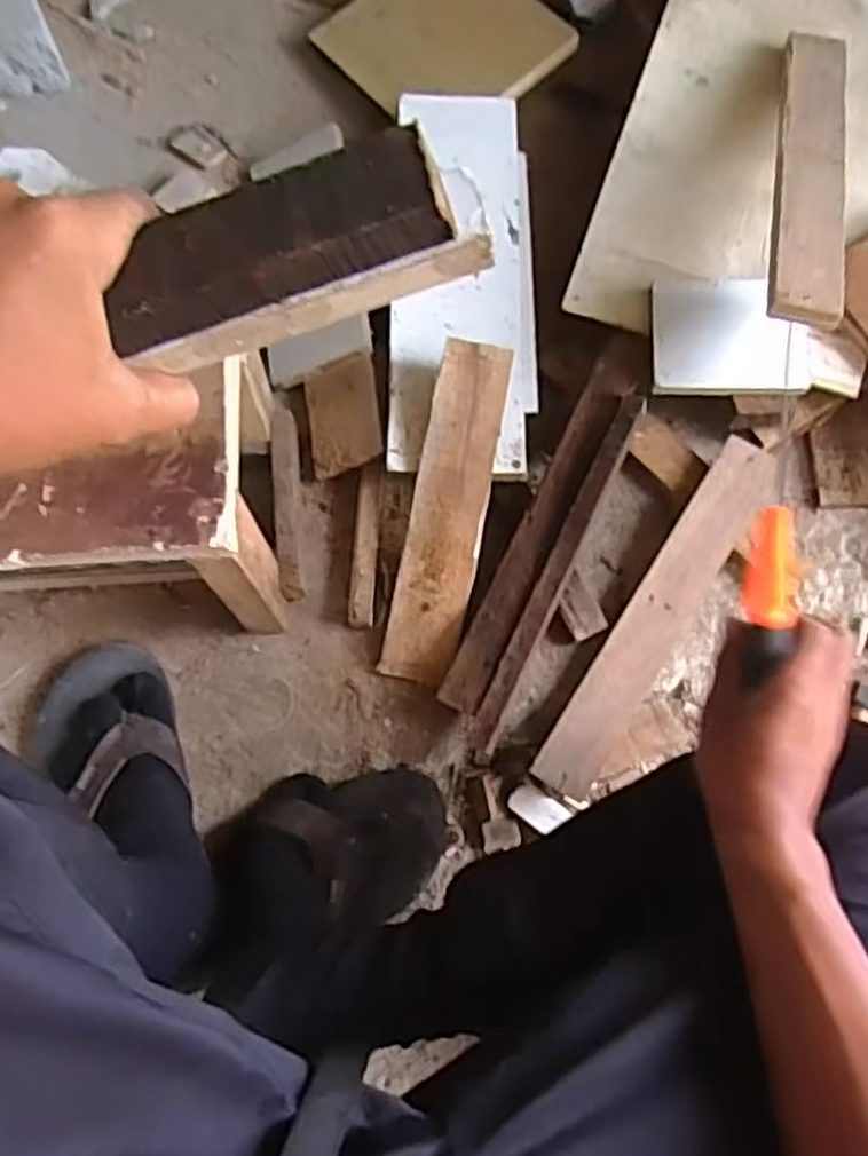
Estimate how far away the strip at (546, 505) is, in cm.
73.1
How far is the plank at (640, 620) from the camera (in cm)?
71.9
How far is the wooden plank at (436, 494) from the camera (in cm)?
71.9
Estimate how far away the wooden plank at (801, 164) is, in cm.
71.1
